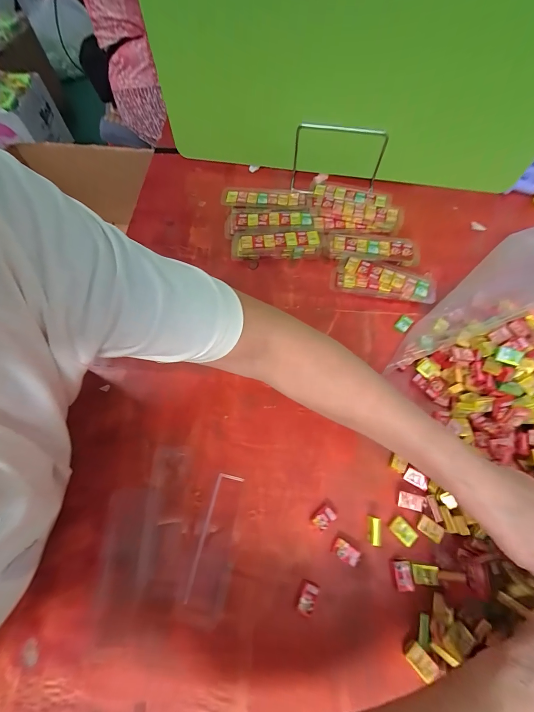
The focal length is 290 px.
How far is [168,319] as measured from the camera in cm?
20.8

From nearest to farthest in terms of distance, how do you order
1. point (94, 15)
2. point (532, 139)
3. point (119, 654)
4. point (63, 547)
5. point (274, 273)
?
point (119, 654) → point (63, 547) → point (274, 273) → point (532, 139) → point (94, 15)

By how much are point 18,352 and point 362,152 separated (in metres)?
0.585

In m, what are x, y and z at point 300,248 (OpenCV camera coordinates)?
(0.052, -0.167, 0.456)

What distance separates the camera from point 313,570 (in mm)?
296

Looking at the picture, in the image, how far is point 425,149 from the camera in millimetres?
524

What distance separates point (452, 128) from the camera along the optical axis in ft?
1.567

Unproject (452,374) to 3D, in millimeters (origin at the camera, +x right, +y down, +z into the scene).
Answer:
(238, 24, 377)

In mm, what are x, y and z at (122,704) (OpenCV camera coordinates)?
(-125, 302, 254)

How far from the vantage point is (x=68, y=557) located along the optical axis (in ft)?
0.993

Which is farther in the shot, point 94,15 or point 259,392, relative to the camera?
point 94,15

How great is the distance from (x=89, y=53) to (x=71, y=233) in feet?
3.958

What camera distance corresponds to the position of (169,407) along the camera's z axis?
0.361m

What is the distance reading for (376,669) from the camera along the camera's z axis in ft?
0.868

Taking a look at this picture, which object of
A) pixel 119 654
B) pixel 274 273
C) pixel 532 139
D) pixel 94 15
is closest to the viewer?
pixel 119 654

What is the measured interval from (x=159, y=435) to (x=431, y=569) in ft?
1.045

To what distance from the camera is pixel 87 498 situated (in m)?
0.325

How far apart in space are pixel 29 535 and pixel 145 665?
0.528ft

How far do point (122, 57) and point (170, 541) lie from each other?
1248mm

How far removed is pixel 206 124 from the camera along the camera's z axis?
0.485 meters

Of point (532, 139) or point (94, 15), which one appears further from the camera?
point (94, 15)

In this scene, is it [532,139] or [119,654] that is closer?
[119,654]
